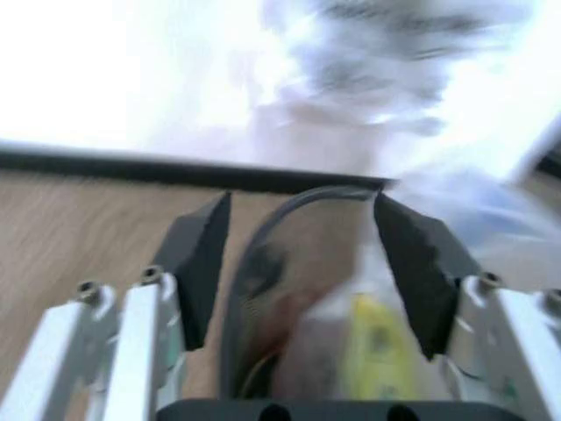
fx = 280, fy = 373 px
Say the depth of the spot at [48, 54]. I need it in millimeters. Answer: 371 mm
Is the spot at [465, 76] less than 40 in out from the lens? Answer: Yes
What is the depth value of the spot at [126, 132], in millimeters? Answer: 441 mm
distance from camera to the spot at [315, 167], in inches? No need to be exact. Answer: 18 in
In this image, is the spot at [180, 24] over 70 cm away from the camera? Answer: No
